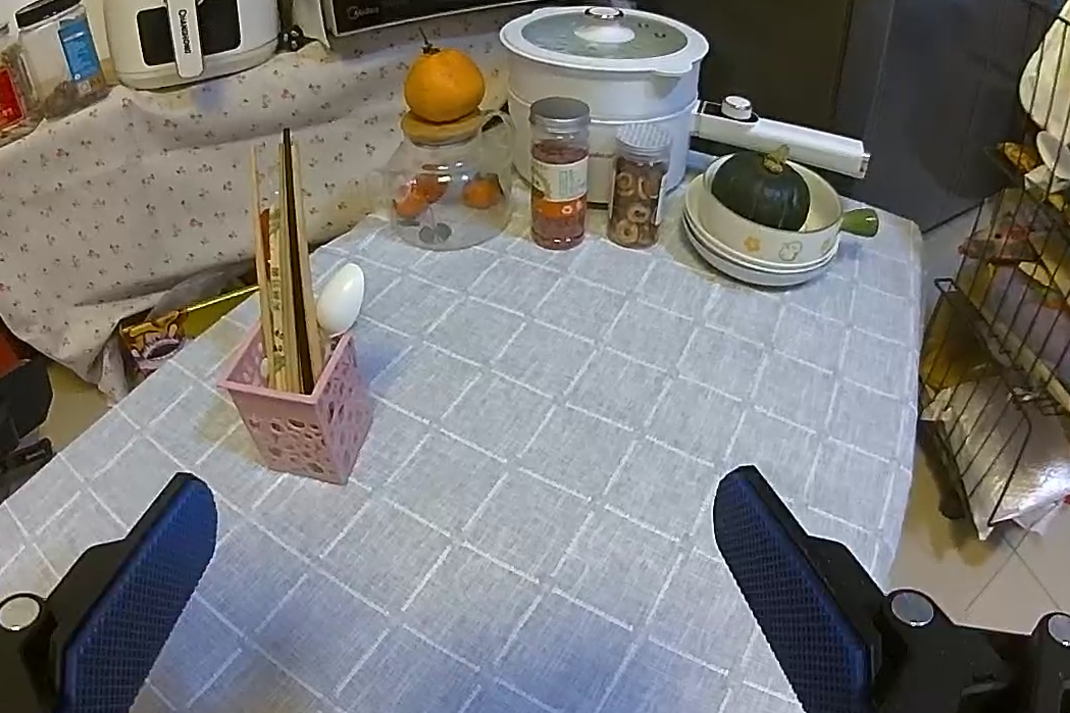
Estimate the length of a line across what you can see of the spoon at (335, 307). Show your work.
Real size ≈ 5.2 cm
Opposite edges: (323, 332), (357, 264)
Size in the image = √((357 − 323)² + (332 − 264)²) = 76 px
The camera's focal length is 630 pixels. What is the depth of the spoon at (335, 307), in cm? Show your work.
Depth = focal length × real size ÷ size in the image = 630 × 5.2 ÷ 76 = 43.1 cm
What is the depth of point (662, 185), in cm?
59.9
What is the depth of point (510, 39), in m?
0.64
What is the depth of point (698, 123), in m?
0.65
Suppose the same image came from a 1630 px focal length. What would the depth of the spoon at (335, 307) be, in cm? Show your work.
Depth = focal length × real size ÷ size in the image = 1630 × 5.2 ÷ 76 = 111.5 cm
